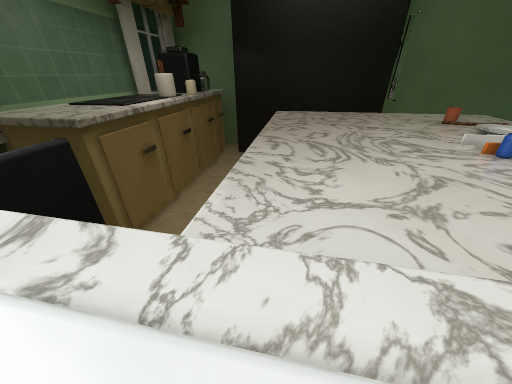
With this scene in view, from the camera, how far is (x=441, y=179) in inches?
30.12

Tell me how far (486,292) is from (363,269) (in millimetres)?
131

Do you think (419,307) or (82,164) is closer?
(419,307)

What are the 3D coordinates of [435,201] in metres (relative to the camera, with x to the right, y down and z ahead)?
(0.542, 0.029, 0.636)

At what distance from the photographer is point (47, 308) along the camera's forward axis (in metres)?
0.20

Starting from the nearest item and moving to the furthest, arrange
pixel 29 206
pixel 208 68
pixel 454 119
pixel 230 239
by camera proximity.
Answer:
pixel 230 239 → pixel 29 206 → pixel 454 119 → pixel 208 68

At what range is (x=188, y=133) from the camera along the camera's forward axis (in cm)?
235.4

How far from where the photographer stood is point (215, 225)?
547 millimetres

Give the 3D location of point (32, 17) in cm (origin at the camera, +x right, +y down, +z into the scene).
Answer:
(-168.1, -131.2, 158.4)

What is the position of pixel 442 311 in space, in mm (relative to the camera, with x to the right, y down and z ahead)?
(198, 127, 224)

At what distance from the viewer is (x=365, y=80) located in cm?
269.9

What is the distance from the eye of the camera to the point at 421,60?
2.86 meters

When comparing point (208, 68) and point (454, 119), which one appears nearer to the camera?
point (454, 119)

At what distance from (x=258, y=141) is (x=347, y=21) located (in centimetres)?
235.4

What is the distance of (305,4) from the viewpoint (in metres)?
2.46

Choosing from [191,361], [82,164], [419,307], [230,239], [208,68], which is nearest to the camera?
[191,361]

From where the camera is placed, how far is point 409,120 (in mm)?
1697

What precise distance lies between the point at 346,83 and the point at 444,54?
1.36m

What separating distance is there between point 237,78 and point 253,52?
0.39 meters

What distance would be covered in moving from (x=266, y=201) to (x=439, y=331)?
477 mm

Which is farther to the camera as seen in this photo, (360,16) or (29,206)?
(360,16)

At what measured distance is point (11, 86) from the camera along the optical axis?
1.50 metres

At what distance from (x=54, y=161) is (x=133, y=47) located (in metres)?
2.25
